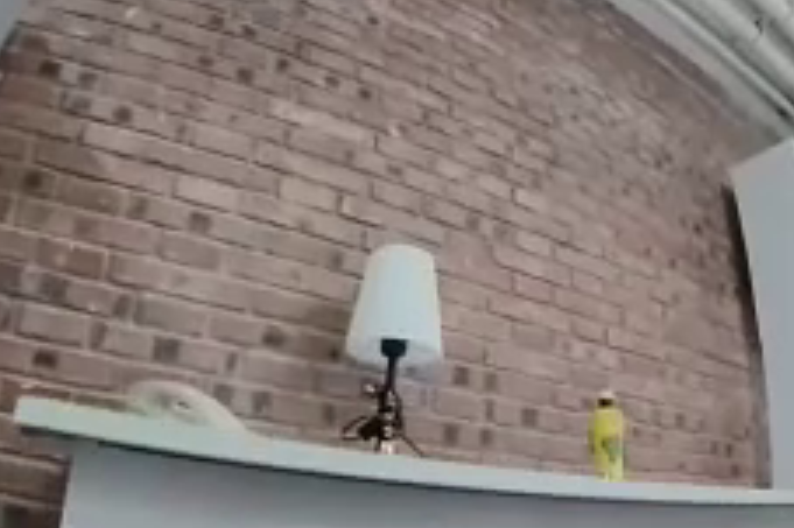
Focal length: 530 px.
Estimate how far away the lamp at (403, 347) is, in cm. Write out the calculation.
Actual size ≈ 14.8 cm
Edges: (347, 346), (441, 349)
Size in the image = sqrt((441 - 347)^2 + (349 - 346)^2) = 94 px
Depth = focal length * actual size / size in the image = 530 * 14.8 / 94 = 83.4 cm
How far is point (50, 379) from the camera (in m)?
0.73
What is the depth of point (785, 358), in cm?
144.7
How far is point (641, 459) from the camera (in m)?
1.22
